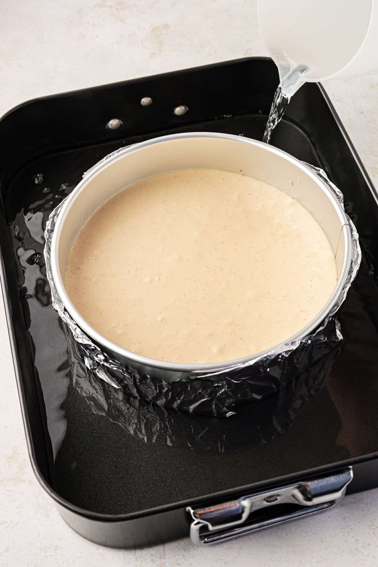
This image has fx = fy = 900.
### What is the maximum extent of the roasting pan handle?
(A) 5.9 cm (B) 11.5 cm (C) 22.4 cm
B

### Estimate the round metal cake pan's real width, not how big it looks in the image.
(A) 23.6 cm (B) 40.6 cm
A

### Depth estimate for the round metal cake pan, please.
(A) 34.3 cm (B) 76.7 cm (C) 114.8 cm (D) 51.3 cm
B

### How far from the roasting pan handle at (271, 499) is the round metal cake pan at (185, 159)?
(A) 117.8 cm (B) 30.1 cm (C) 59.5 cm
B

